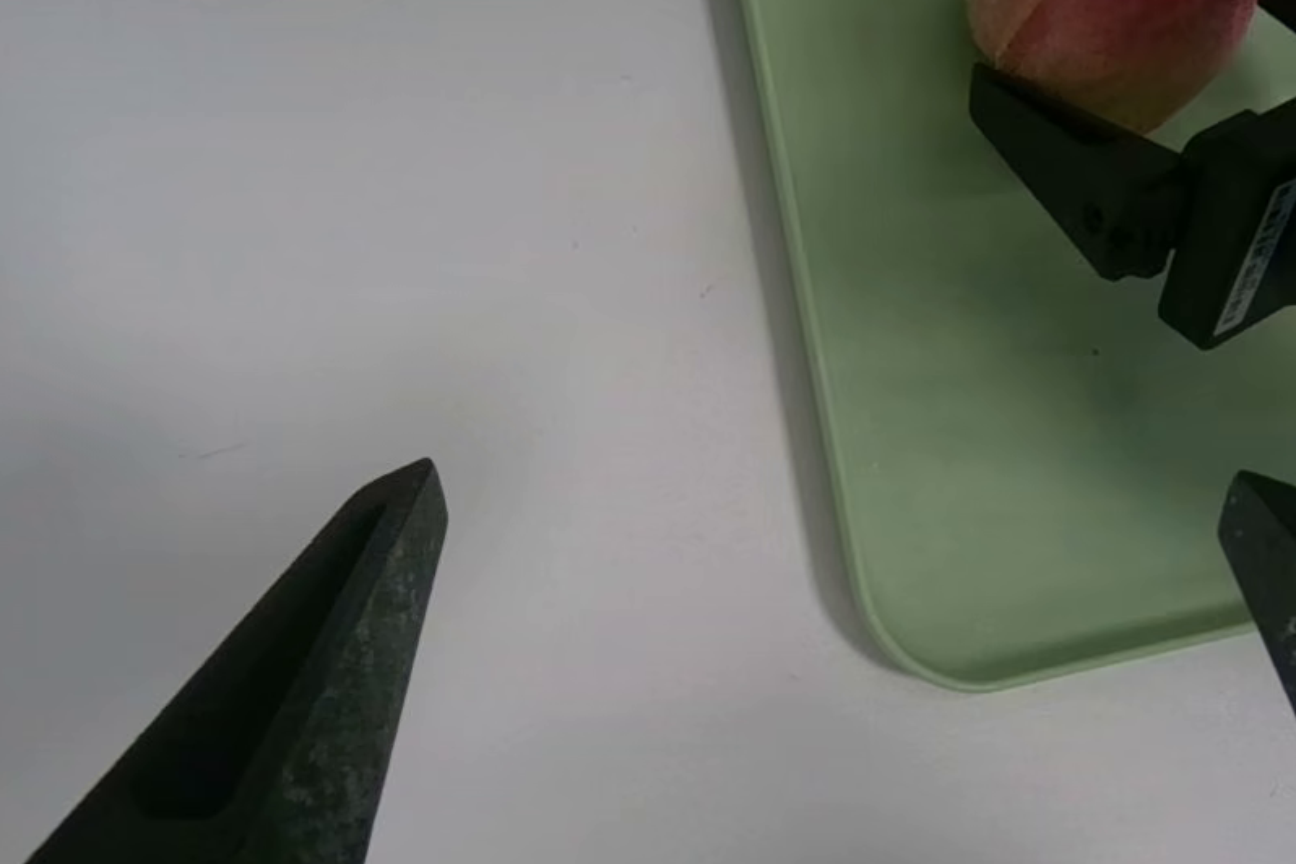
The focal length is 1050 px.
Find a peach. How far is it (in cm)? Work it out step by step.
Location: (1108, 18)
Endpoints: (973, 35), (1244, 35)
Apparent size = 1244 − 973 = 271 px
Actual size ≈ 6.6 cm
Depth = focal length × actual size / apparent size = 1050 × 6.6 / 271 = 25.6 cm
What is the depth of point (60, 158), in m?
0.249
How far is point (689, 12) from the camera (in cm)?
28.6
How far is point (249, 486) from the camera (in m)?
0.252
